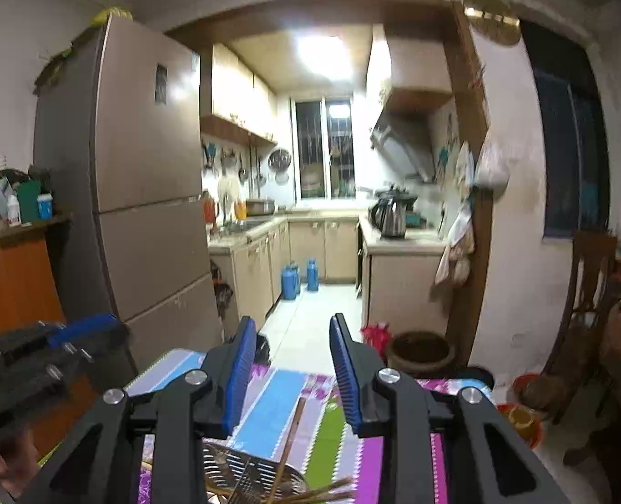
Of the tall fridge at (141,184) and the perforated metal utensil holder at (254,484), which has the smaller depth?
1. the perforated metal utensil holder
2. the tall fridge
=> 1
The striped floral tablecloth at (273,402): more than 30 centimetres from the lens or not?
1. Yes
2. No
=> 1
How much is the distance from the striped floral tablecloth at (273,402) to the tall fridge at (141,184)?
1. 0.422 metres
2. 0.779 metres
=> 2
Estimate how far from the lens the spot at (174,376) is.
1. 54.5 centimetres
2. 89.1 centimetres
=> 1
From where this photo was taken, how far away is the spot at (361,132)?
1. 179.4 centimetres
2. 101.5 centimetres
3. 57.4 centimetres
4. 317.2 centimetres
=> 4
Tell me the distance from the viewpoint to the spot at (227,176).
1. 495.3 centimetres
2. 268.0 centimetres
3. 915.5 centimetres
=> 2
